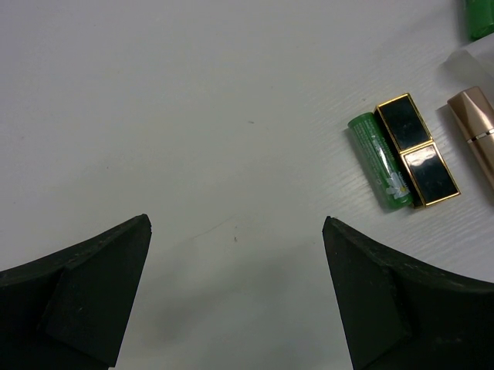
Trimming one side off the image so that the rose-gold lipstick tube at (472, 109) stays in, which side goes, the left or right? left
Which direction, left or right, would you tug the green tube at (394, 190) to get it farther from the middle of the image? right
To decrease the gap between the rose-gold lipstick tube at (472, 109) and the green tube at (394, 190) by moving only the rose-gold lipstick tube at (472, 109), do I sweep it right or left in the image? left
